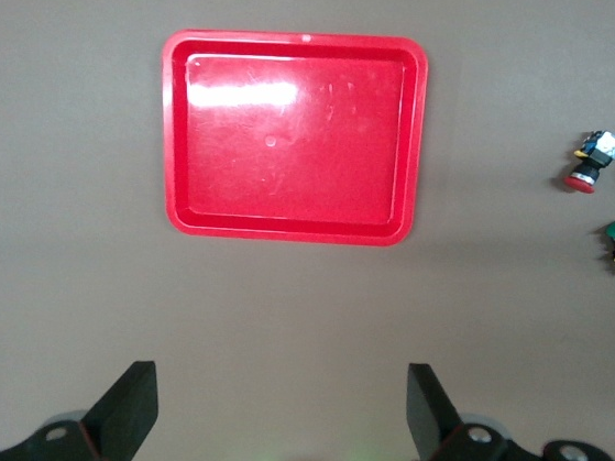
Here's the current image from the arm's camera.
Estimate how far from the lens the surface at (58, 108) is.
The camera is 0.58 metres from the surface at (58, 108).
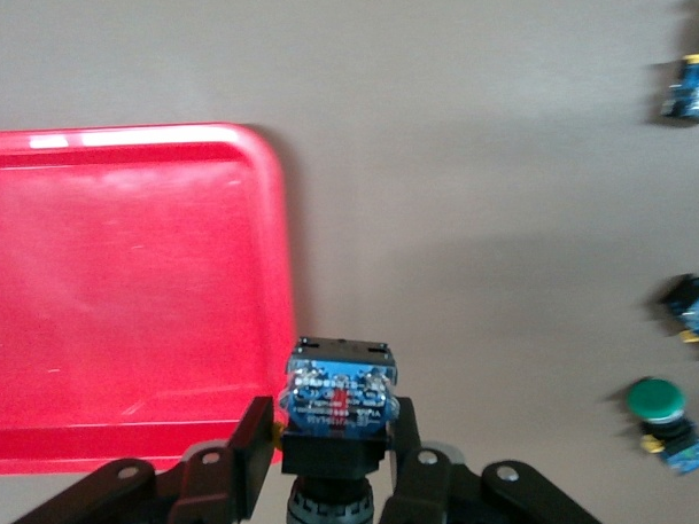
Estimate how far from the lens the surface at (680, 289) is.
The camera is 0.34 metres from the surface at (680, 289).
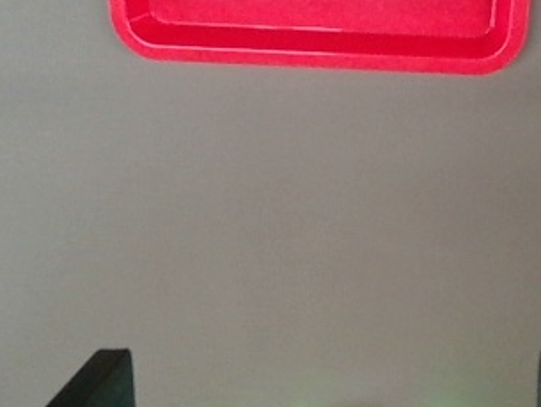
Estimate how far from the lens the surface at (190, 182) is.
The camera is 0.66 metres from the surface at (190, 182).
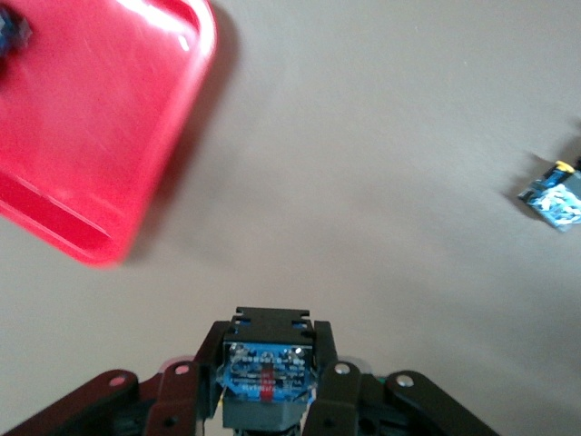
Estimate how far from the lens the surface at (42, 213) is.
The camera is 0.34 metres from the surface at (42, 213).
